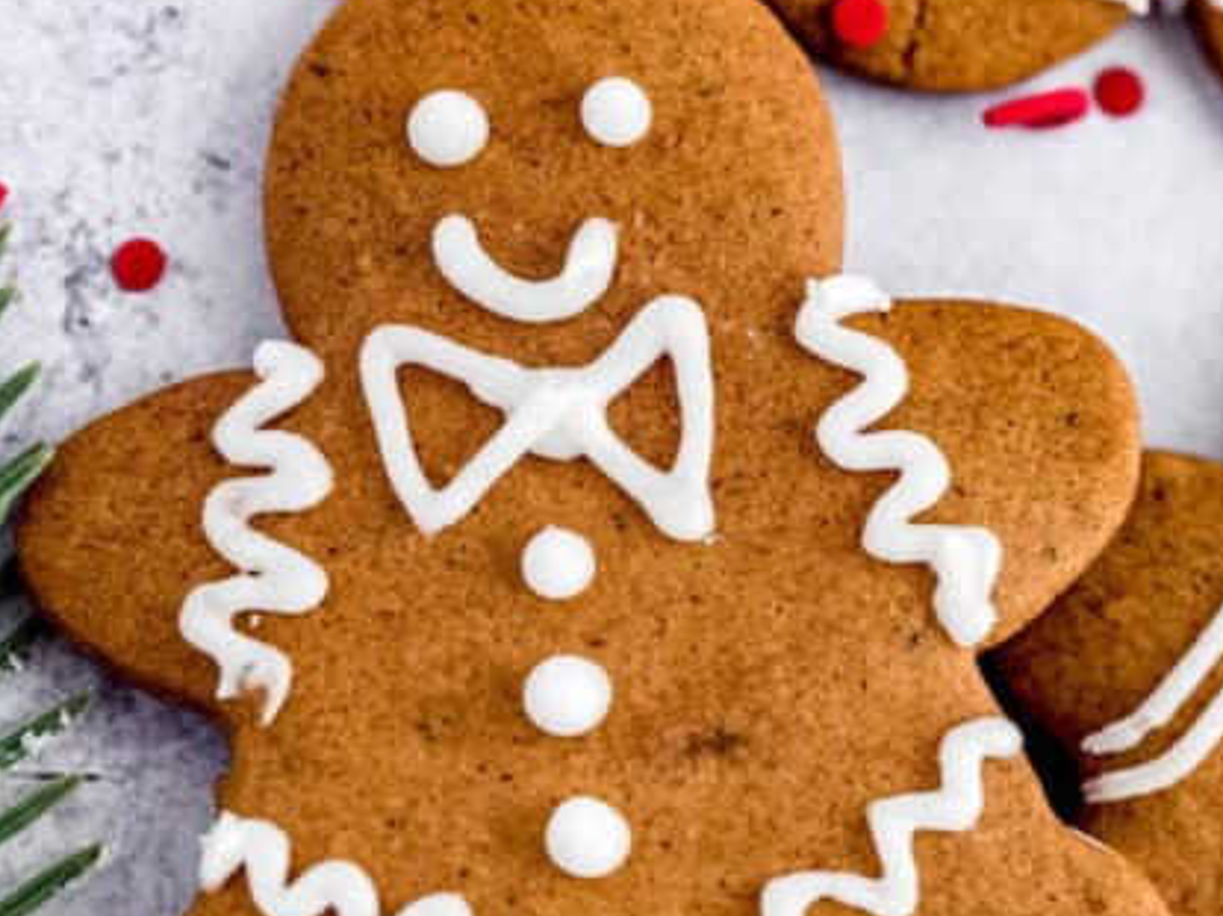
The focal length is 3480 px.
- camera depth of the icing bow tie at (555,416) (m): 0.248
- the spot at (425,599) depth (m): 0.247
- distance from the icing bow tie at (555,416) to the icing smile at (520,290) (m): 0.010
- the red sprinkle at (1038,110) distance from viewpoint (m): 0.272
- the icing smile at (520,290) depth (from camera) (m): 0.250
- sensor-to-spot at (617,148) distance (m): 0.254
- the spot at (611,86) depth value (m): 0.252
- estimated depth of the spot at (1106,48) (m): 0.277
